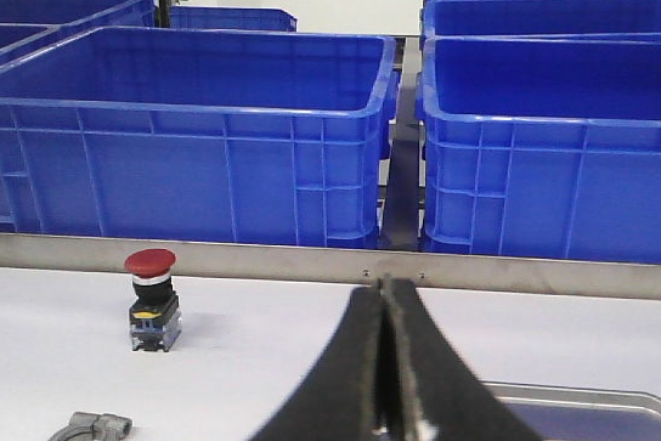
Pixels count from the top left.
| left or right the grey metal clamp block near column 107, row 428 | left |
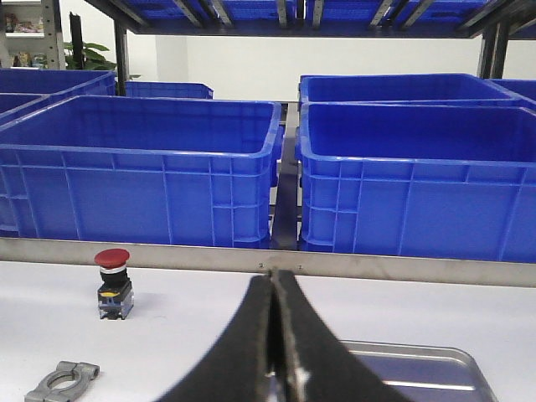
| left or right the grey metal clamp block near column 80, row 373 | left |
